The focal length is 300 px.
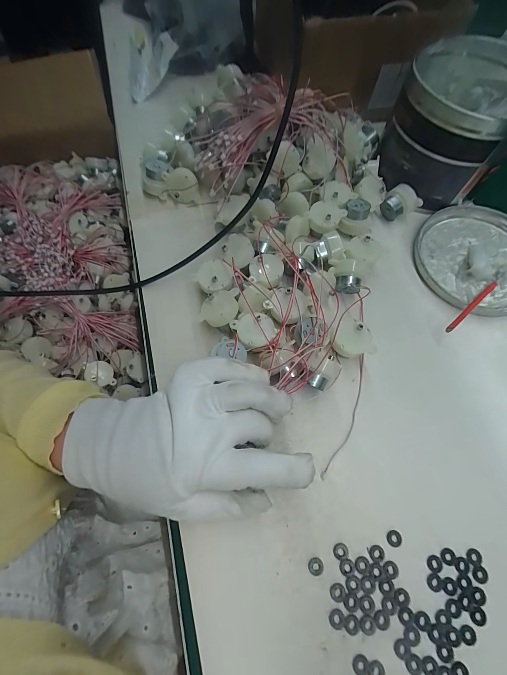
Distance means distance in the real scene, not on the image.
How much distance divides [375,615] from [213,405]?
17.9cm

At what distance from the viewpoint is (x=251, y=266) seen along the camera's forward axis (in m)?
0.28

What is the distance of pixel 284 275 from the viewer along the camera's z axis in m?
0.30

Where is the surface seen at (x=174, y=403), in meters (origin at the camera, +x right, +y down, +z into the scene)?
(-0.055, 0.046, 0.208)

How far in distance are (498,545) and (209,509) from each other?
0.21 meters

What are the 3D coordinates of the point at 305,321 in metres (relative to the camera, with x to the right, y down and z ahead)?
(0.044, -0.013, 0.253)

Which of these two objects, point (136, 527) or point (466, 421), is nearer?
point (466, 421)

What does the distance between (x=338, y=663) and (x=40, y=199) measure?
61.3 centimetres

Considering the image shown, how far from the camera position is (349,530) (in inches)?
8.69

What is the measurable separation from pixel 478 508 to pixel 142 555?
30.0 centimetres

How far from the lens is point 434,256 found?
0.32 m

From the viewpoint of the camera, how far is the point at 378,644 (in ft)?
0.64

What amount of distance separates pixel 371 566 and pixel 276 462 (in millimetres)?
109

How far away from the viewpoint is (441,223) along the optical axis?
33.1cm

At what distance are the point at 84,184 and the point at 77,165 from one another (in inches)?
2.01

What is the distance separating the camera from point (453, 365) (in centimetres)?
26.8

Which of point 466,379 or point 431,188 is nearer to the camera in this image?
point 466,379

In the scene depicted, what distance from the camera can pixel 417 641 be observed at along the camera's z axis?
0.20 metres

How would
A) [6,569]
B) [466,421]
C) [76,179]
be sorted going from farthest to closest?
[76,179] → [466,421] → [6,569]

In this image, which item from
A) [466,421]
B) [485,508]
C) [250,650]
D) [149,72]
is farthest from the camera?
[149,72]

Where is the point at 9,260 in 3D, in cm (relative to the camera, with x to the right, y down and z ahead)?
(-31.9, -10.1, 38.9)

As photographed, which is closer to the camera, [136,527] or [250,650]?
[250,650]

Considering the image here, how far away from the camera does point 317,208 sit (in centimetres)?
31.0
